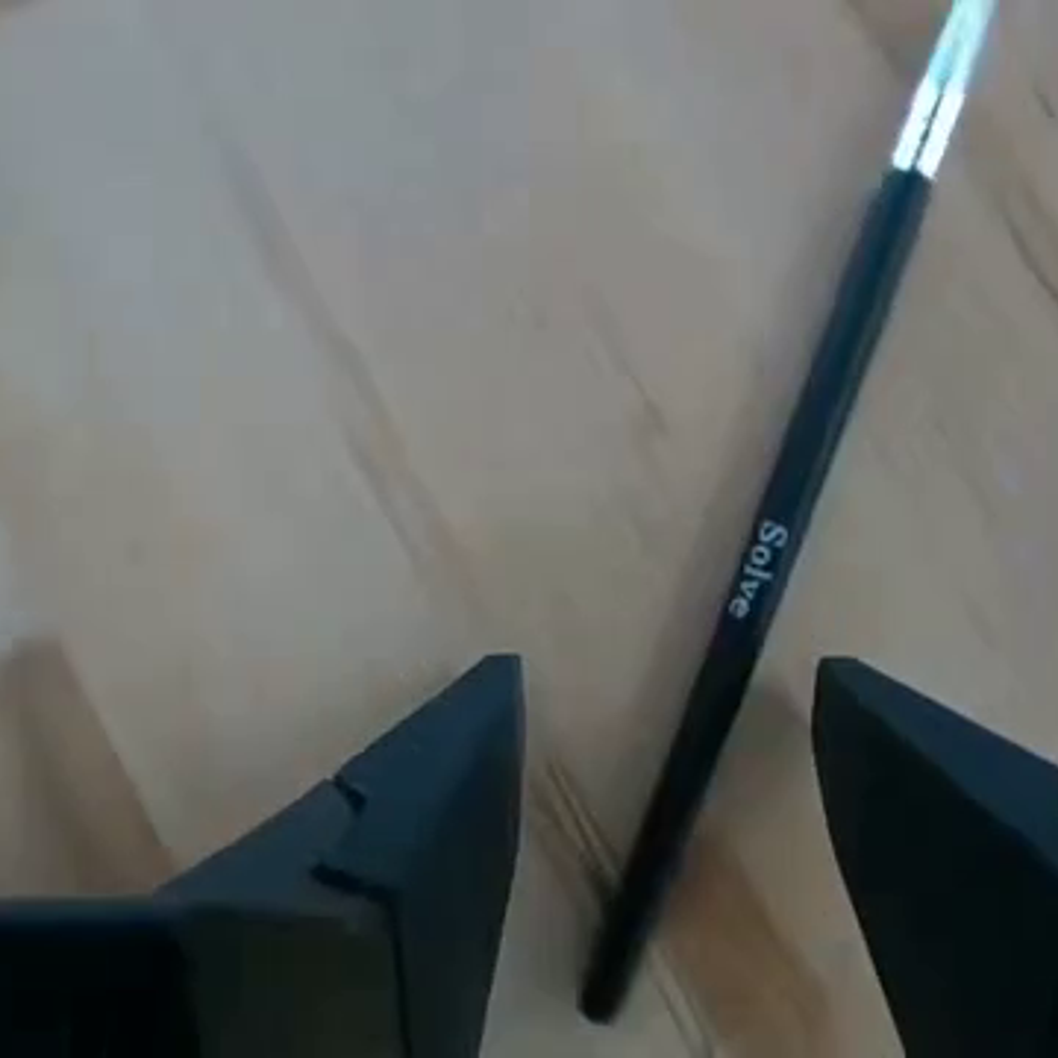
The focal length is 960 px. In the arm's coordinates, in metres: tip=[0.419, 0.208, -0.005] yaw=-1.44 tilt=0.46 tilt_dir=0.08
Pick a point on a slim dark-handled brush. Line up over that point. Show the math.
Slim dark-handled brush: pixel (891, 221)
Where the gripper would land: (686, 692)
Offset right in the image ≈ 0.025 m
Offset up in the image ≈ 0.055 m
Image right, in the arm's axes = (cos(yaw), sin(yaw)) = (cos(-1.44), sin(-1.44)) = (0.130, -0.991)
Image up, in the arm's axes = (-sin(yaw), cos(yaw)) = (0.991, 0.130)
Move = offset right × image right + offset up × image up = 0.025 × (0.130, -0.991) + 0.055 × (0.991, 0.130) = (0.058, -0.018) m
Target = tip + move = (0.419, 0.208) + (0.058, -0.018) = (0.477, 0.190) m
Length of the move = √(0.058² + (-0.018)²) = 0.061 m
Already lined up (within 0.02 m)? 0.061 ≥ 0.02, so no
